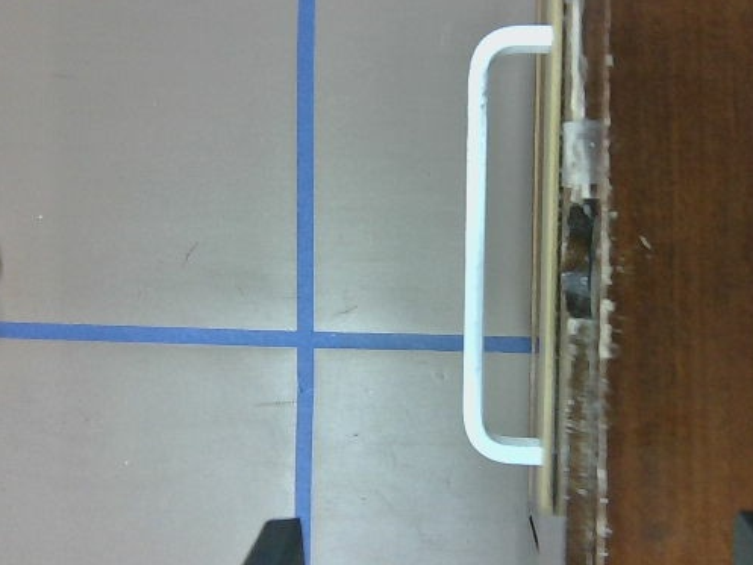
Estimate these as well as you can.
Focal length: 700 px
Compute the x-y correction (end-effector frame, no approach) needed to point the gripper at the white bent handle @ 517,40. (Unit: meters) right by 0.009; up by 0.134
What forward advance puts the fingertips level with the white bent handle @ 517,40? (Unit: meters) Number only. 0.120
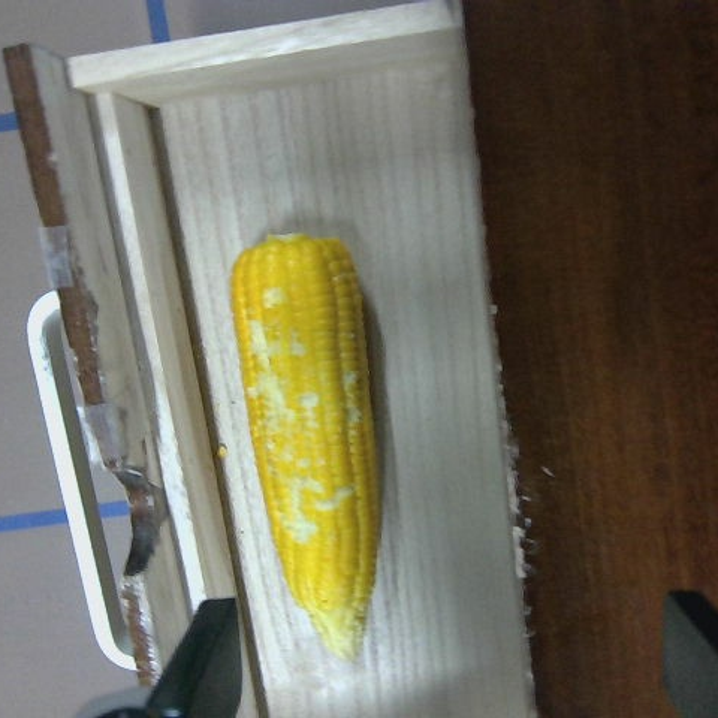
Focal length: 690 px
Compute the x-y correction (end-effector frame, no approach) needed to point the gripper at the white handle @ 47,340. (Unit: meters) left by 0.149; up by 0.053
What forward advance puts the fingertips level with the white handle @ 47,340? (Unit: meters) Number only. 0.119
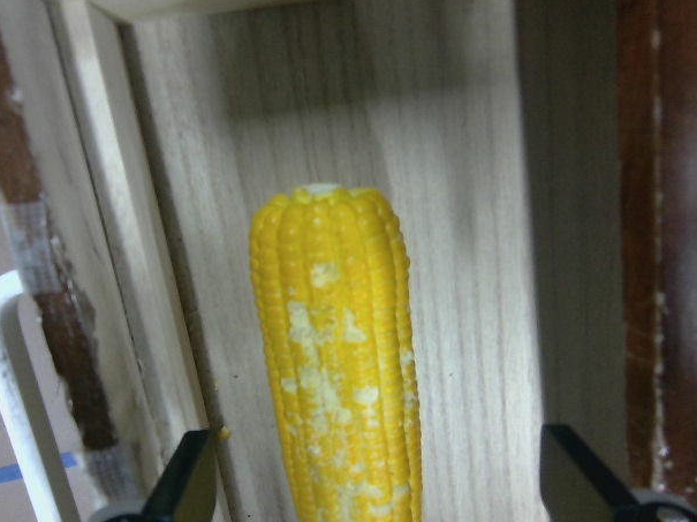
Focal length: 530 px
Compute the x-y correction (end-effector frame, no approach) needed to point the gripper at the white bent handle @ 1,342. (Unit: meters) left by 0.109; up by 0.030
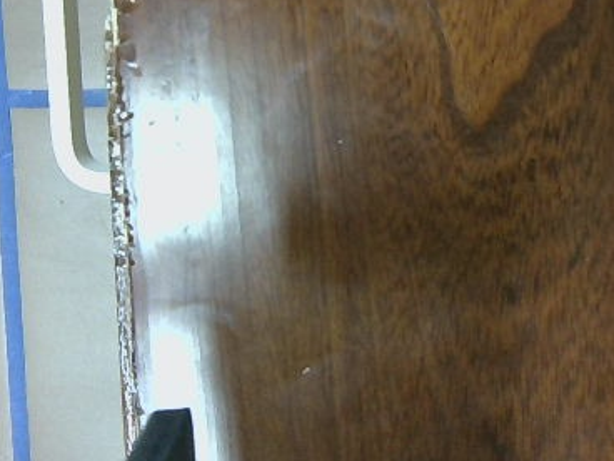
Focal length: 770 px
Compute the x-y correction (end-effector frame, no approach) needed to point the gripper at the white bent handle @ 72,156. (Unit: meters) left by 0.116; up by 0.040
